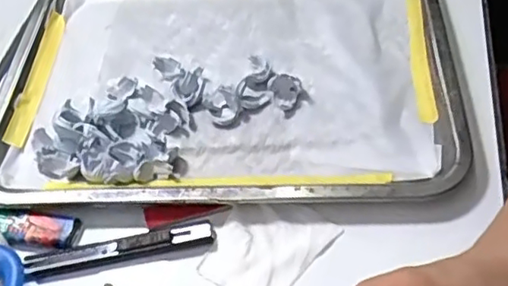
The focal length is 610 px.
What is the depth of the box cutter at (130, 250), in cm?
39.3
